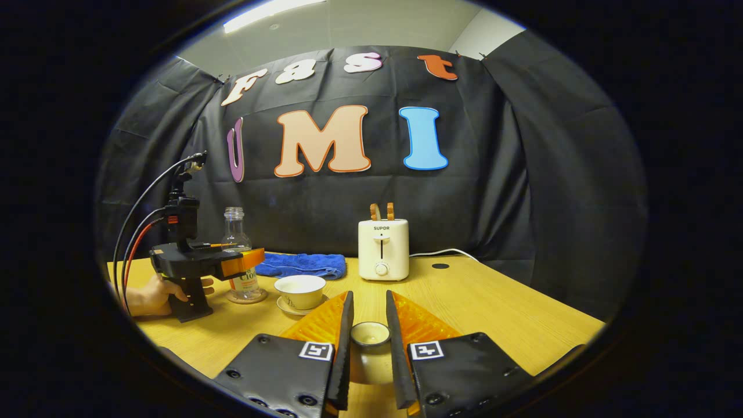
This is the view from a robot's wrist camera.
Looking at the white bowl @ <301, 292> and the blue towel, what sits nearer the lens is the white bowl.
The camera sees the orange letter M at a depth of 64 cm.
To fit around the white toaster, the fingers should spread 13 cm.
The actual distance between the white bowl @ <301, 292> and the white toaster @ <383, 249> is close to 23 cm.
